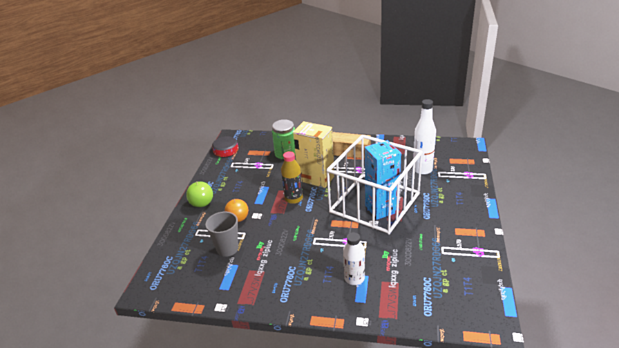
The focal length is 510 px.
Check whether the distance from the camera to the box @ <381, 175> is below 9 feet. Return JSON. Answer: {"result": true}
Check whether the distance from the camera to the jar @ <283, 137> is below 7.8 feet. Return JSON. Answer: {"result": true}
Check whether the distance from the camera to point <327, 266> is below 9 feet. Return JSON. Answer: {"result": true}
